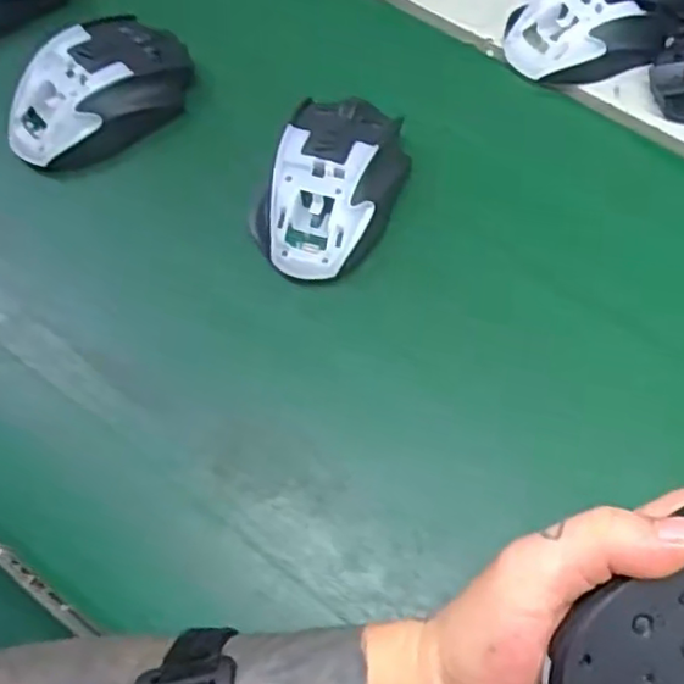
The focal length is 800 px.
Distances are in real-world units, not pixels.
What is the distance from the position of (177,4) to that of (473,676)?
0.460 meters

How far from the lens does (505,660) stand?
0.824 feet

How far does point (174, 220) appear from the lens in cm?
48.1

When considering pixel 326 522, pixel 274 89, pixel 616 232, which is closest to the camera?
pixel 326 522

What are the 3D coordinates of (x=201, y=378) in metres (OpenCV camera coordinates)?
(-0.075, 0.020, 0.435)

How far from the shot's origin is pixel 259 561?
384 millimetres

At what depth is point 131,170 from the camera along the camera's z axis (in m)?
0.493

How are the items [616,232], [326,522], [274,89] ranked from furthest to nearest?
[274,89] → [616,232] → [326,522]

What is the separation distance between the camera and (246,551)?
0.387 m

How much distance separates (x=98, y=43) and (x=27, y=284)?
0.154 metres

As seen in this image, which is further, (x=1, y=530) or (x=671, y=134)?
(x=671, y=134)

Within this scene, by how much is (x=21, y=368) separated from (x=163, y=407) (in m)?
0.083

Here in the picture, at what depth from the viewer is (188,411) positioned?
429mm

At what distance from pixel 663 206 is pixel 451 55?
0.172 m

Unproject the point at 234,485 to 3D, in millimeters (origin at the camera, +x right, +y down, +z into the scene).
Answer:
(-53, 72, 404)

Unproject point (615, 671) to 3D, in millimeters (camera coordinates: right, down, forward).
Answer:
(85, 102, 246)

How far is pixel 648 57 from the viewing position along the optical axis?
1.614 feet

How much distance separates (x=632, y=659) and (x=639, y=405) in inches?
6.97

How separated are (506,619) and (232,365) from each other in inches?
9.06

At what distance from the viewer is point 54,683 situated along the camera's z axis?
293mm

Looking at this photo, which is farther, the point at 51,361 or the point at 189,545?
the point at 51,361

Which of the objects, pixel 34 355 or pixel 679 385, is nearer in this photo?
pixel 679 385

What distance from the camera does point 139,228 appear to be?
18.98 inches
